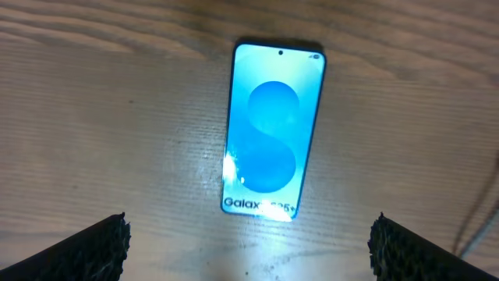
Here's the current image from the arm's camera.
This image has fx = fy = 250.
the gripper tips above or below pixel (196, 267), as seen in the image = Above.
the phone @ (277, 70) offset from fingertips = Right: 2.2 cm / up: 3.3 cm / forward: 13.7 cm.
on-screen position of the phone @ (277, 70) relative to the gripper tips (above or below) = Above.
